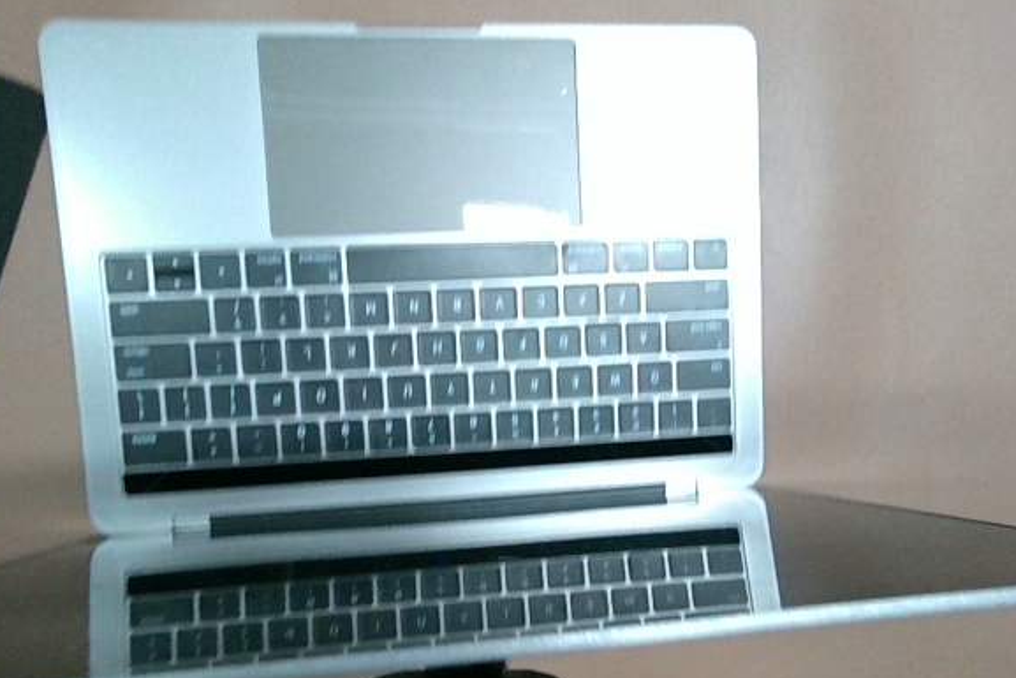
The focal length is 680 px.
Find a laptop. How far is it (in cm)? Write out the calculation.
Position in the image: (412, 289)
Opposite edges: (74, 350), (760, 322)
Span in the image = √((760 − 74)² + (350 − 322)²) = 687 px
Actual span ≈ 30.2 cm
Distance = focal length × actual span ÷ span in the image = 680 × 30.2 ÷ 687 = 29.9 cm
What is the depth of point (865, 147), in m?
0.33
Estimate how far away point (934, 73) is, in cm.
32.6
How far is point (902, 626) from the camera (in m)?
0.35
